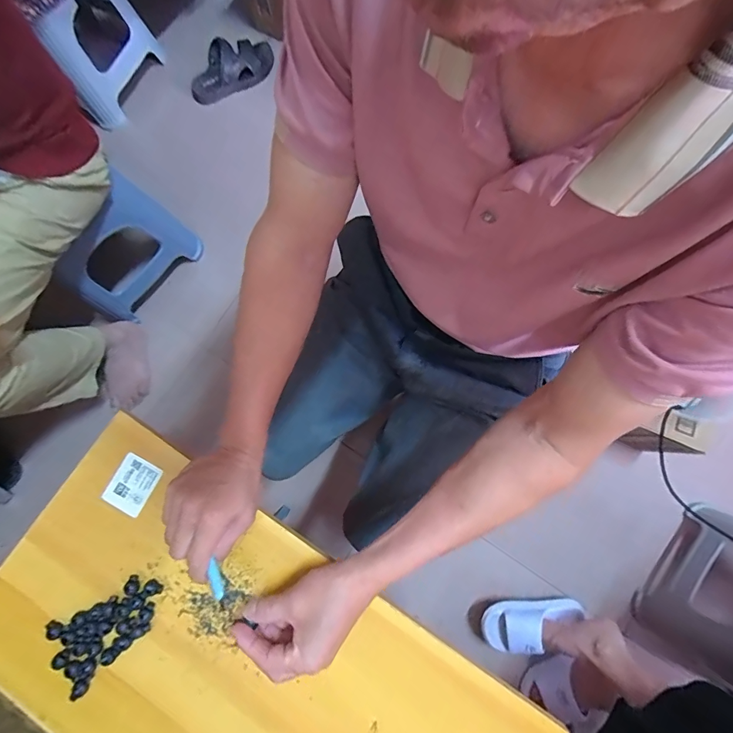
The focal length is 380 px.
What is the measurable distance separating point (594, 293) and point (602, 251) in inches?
1.28

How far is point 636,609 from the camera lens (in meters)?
0.837

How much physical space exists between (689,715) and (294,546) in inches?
27.62

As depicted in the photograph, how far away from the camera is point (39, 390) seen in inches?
26.97

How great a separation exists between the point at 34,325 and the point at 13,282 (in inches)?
5.81

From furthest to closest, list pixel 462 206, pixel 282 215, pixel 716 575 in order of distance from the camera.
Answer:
pixel 716 575, pixel 282 215, pixel 462 206

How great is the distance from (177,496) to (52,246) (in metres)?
0.540

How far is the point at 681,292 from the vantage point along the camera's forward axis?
217 mm

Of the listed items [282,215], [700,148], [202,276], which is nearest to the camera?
[700,148]

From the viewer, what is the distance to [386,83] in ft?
0.817

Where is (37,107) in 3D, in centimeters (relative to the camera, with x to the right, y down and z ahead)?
(-50.3, -39.7, 58.4)

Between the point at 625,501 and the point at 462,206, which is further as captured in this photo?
the point at 625,501

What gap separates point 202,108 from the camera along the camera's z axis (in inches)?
50.78

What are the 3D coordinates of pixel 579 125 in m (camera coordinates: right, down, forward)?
(0.112, -0.126, 0.201)

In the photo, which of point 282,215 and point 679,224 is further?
point 282,215

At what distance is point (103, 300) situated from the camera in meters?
0.876

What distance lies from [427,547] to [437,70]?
1.200 feet

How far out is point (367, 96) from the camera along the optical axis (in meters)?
0.264

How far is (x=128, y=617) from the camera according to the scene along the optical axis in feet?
1.340

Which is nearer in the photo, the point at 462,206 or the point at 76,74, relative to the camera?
the point at 462,206

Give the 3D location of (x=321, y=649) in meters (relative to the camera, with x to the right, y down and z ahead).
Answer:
(-0.040, 0.252, 0.340)

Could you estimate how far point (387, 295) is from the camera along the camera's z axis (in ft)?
1.658

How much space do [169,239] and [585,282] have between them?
98.8 centimetres
